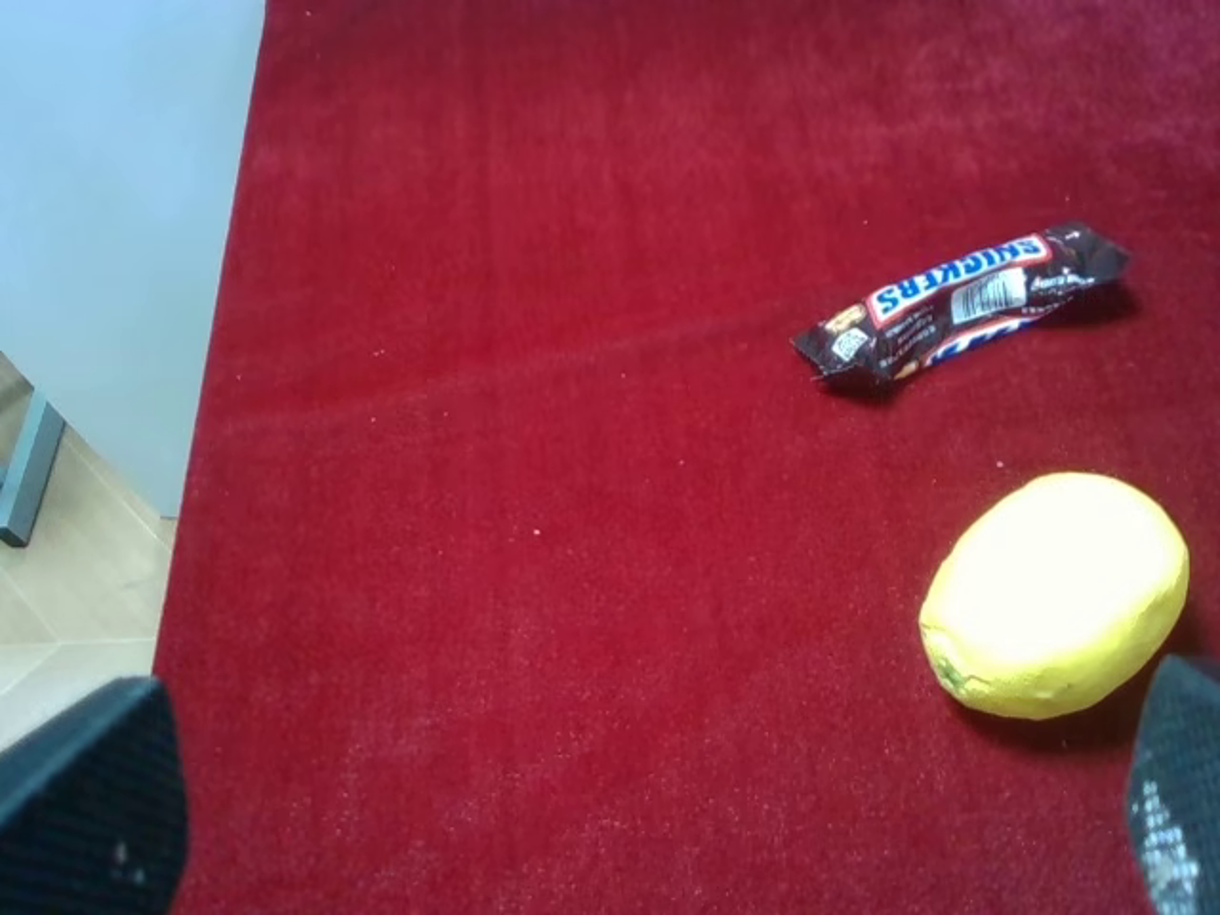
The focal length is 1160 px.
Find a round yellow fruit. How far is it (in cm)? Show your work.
Pixel: (1053, 595)
Opposite edges: (954, 699), (1154, 499)
Size in the image = √((1154 − 954)² + (699 − 499)²) = 283 px
Actual size ≈ 8.0 cm
Distance from the camera = focal length × actual size ÷ size in the image = 1160 × 8.0 ÷ 283 = 32.8 cm
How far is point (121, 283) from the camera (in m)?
0.90
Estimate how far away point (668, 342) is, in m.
0.44
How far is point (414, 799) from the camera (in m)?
0.35
